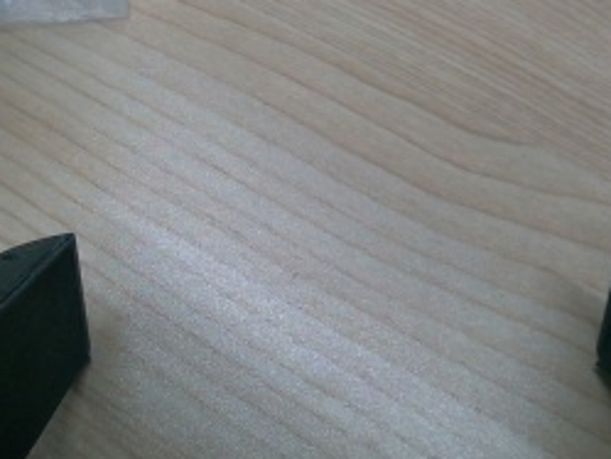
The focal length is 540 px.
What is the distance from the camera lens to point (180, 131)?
11.7cm

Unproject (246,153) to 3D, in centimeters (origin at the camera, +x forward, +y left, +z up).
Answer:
(11.5, 1.3, 1.6)

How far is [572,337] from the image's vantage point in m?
0.099

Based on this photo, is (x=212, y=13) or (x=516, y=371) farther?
(x=212, y=13)

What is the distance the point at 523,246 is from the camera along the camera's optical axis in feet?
0.350

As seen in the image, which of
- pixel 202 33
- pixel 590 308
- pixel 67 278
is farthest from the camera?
pixel 202 33

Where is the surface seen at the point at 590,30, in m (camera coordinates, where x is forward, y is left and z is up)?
(0.130, -0.070, 0.049)

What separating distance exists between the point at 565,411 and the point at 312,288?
0.161ft

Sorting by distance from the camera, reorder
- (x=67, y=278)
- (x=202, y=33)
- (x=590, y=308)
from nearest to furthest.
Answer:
(x=67, y=278), (x=590, y=308), (x=202, y=33)

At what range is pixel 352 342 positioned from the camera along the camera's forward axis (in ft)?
0.323

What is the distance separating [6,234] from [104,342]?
3.2 centimetres

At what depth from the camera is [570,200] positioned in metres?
0.111

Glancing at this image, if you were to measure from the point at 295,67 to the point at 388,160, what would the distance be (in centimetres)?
3.3

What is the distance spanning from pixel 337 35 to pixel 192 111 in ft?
0.132

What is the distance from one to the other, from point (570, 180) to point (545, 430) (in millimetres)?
51

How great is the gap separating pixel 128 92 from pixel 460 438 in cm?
10.0

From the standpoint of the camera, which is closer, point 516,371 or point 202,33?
point 516,371

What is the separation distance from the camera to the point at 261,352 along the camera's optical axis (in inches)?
3.84

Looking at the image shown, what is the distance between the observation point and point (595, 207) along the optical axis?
4.35 inches

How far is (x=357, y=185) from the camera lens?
0.112 m

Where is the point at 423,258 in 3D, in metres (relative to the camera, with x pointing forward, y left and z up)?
(0.105, -0.023, -0.006)

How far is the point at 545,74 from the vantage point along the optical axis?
0.124m

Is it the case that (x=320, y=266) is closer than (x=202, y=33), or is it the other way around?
(x=320, y=266)
